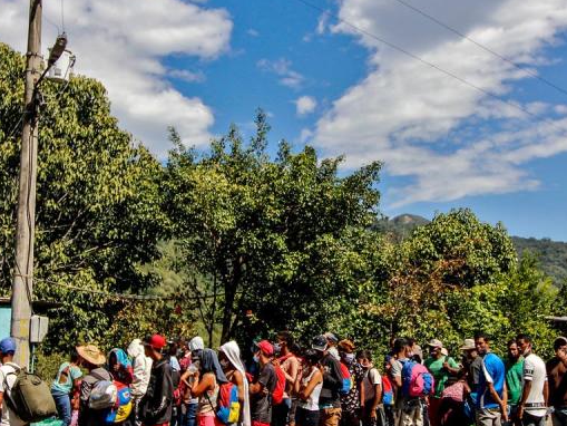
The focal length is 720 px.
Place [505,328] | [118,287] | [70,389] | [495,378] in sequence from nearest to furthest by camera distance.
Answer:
1. [495,378]
2. [70,389]
3. [118,287]
4. [505,328]

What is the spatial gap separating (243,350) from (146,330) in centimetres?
349

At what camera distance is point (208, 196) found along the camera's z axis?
2327 cm

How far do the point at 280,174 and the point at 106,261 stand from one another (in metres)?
8.04

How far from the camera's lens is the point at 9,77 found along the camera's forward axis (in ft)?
81.1

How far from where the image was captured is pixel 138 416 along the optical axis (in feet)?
28.5

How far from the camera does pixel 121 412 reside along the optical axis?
1043 cm

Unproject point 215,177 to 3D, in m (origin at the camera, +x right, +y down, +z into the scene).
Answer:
(-2.22, -1.15, 23.89)

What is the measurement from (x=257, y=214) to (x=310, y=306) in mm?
3339

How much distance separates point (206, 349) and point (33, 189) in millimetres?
6518

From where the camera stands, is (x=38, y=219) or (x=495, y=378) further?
(x=38, y=219)

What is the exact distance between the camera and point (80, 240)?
1050 inches

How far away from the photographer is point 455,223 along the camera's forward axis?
167 feet

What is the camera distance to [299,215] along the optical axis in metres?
23.0

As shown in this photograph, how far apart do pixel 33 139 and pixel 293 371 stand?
7254 mm

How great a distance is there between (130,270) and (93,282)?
3325 mm

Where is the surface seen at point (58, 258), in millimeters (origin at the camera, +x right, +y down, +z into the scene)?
(-7478, 1514, 24453)

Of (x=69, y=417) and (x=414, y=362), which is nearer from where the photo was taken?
(x=414, y=362)

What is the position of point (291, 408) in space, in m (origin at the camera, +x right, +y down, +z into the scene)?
(0.12, 2.78, 10.22)

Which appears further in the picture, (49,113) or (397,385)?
(49,113)

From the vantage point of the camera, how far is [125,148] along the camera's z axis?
27541 mm

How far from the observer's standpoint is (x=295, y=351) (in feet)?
33.9

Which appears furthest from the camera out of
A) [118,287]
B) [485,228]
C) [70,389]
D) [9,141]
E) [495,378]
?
[485,228]
